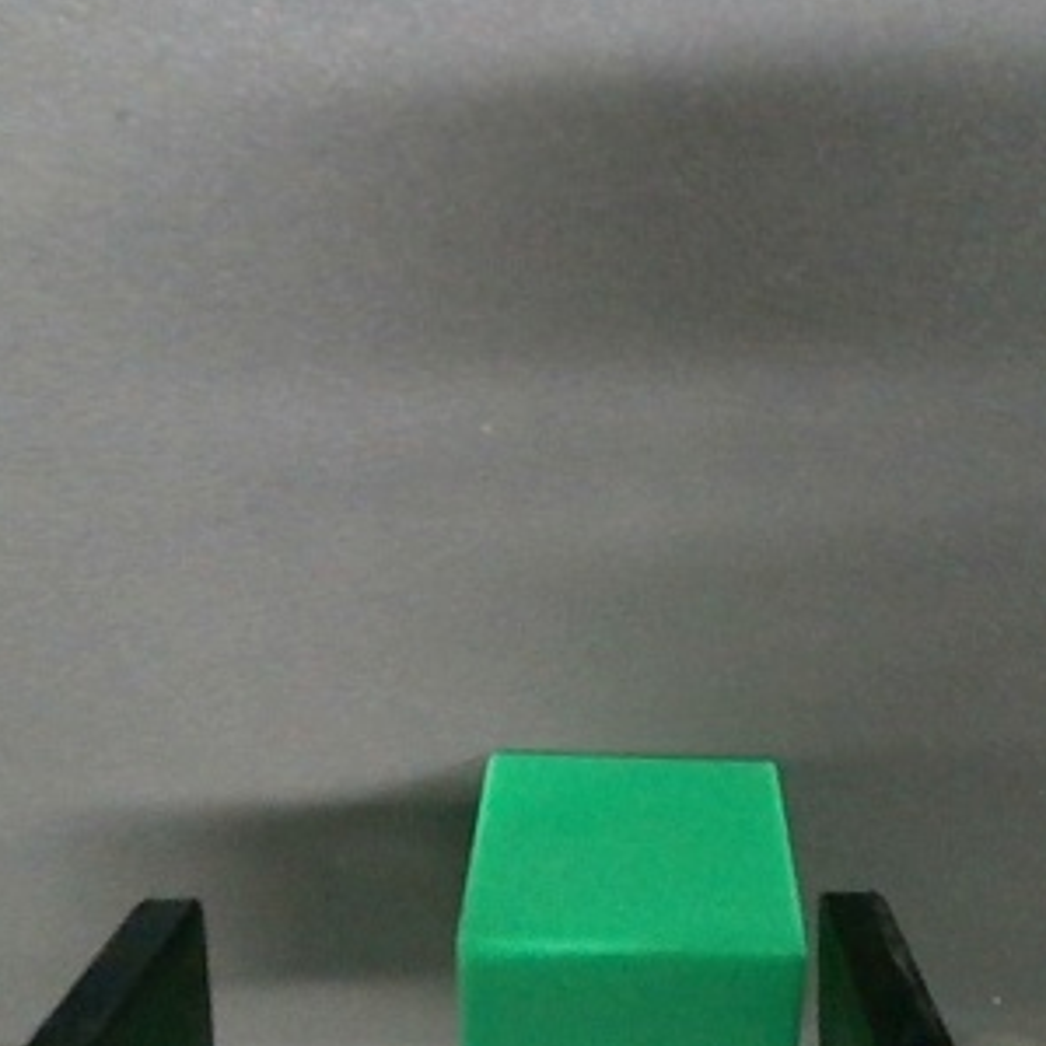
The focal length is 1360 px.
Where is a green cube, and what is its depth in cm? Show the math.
Pixel: (631, 974)
Edges: (459, 973), (805, 984)
Apparent size = √((805 - 459)² + (984 - 973)²) = 346 px
Actual size ≈ 3.3 cm
Distance = focal length · actual size / apparent size = 1360 · 3.3 / 346 = 13.0 cm
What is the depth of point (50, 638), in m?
0.155
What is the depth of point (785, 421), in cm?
14.4
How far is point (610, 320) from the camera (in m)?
0.140
